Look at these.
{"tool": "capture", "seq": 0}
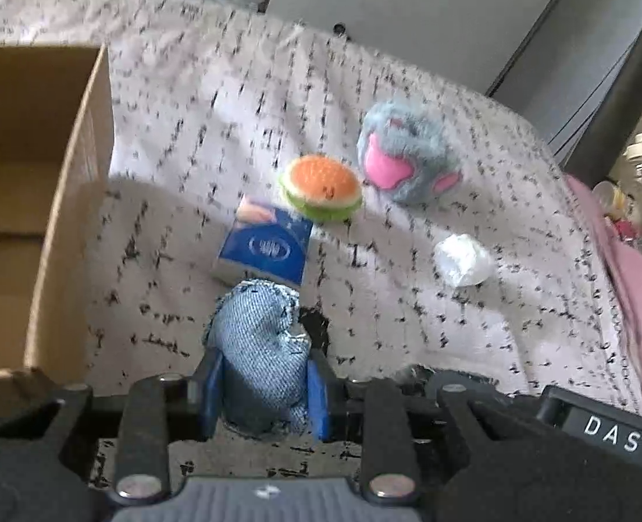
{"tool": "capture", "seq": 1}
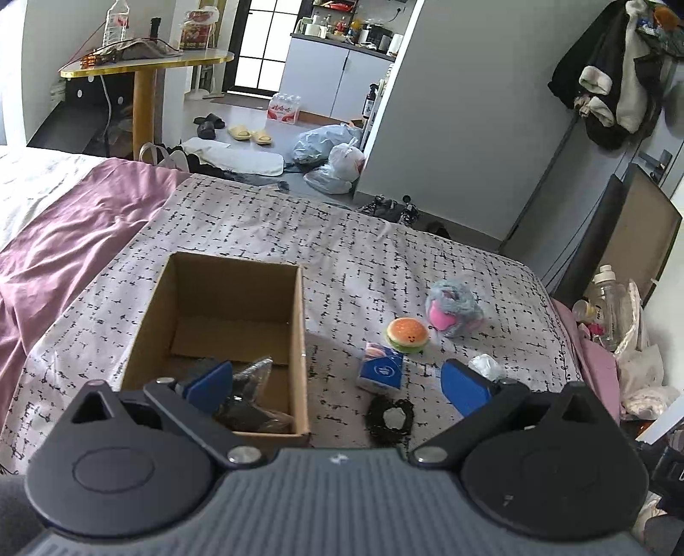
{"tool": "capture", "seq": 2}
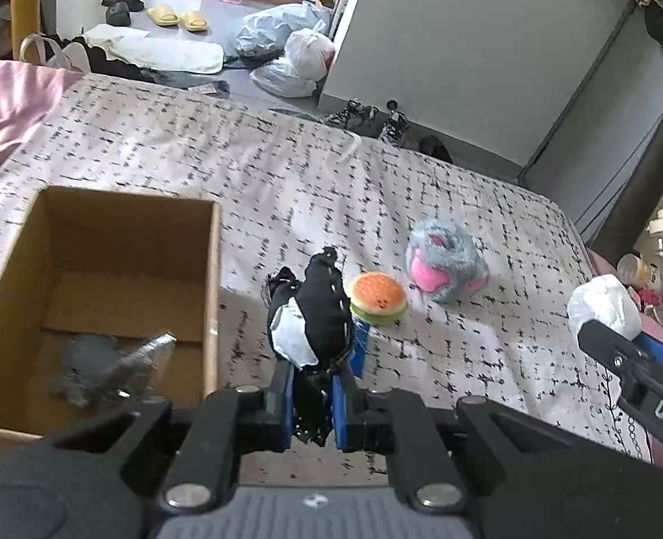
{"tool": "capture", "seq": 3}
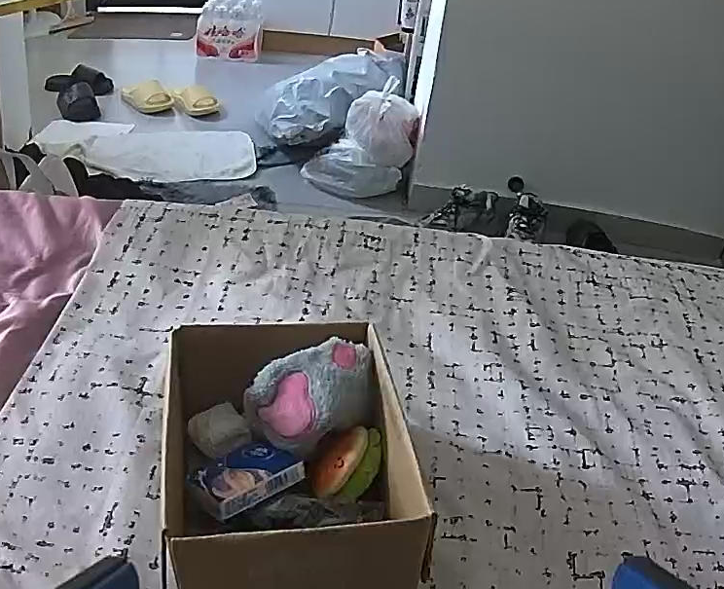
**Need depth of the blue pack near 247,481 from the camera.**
47.4 centimeters

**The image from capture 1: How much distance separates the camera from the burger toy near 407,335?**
41.7 centimeters

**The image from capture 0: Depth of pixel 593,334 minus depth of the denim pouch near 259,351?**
25.9 centimeters

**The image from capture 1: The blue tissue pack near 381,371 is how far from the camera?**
36.5 centimeters

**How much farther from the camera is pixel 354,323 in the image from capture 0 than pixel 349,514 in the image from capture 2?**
22.4 centimeters

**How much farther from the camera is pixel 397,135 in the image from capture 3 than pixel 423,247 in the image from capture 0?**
144.6 centimeters

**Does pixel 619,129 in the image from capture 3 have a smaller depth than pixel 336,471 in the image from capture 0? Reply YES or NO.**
NO

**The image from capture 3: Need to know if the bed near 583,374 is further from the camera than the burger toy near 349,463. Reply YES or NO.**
YES

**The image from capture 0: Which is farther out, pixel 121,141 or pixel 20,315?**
pixel 121,141

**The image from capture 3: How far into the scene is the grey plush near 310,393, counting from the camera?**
49.6 centimeters

